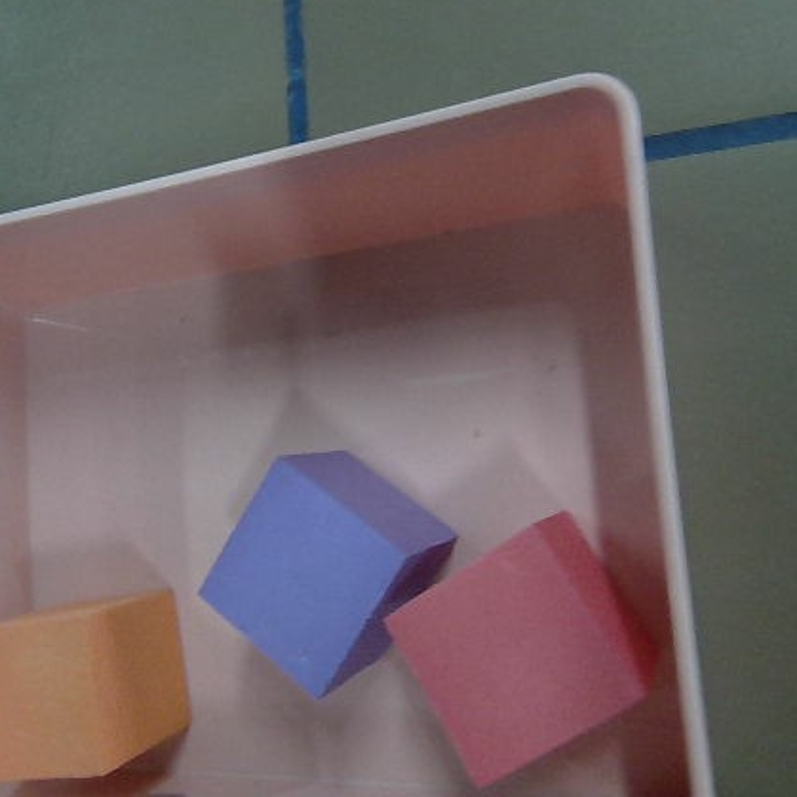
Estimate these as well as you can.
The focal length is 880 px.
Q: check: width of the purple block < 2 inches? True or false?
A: False
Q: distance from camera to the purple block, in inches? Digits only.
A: 12
